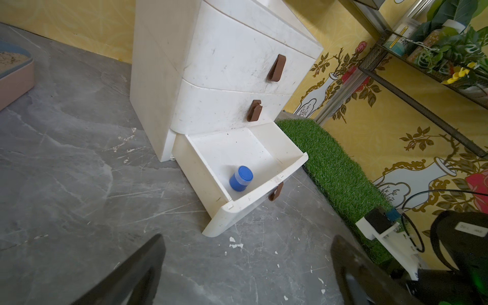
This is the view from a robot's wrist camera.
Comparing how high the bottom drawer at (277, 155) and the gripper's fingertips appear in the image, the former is higher.
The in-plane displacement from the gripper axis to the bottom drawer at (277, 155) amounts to 82 mm to the right and 126 mm down.
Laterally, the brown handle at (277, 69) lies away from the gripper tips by 46 mm to the right.
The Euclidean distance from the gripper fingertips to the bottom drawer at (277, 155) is 355 mm.
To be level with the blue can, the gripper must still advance 186 mm.
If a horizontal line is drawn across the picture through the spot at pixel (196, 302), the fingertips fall above it.
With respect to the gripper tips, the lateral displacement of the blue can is 7 mm to the left.
